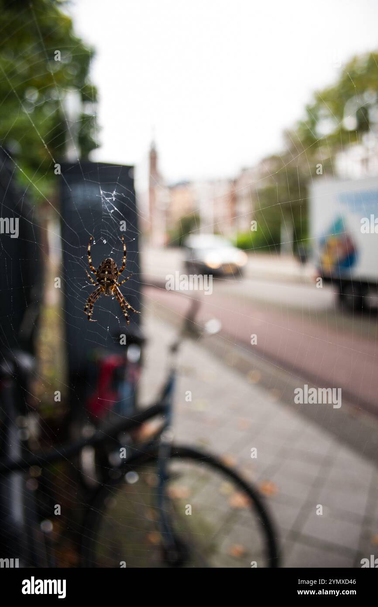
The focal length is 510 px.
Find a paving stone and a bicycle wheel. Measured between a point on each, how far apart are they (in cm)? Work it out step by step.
Paving stone: at (315, 557), depth ~ 207.1 cm
Bicycle wheel: at (189, 512), depth ~ 192.9 cm
Offset across the image ~ 56.5 cm
Depth offset = 207.1 - 192.9 = 14.2 cm
Distance = sqrt(offset across the image**2 + depth offset**2) = sqrt(56.5**2 + 14.2**2) = 58.3 cm
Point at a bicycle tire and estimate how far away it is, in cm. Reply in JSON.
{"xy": [177, 456], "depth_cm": 165.2}
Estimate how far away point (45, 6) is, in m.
1.970
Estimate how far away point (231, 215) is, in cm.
127.8
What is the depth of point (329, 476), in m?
2.597
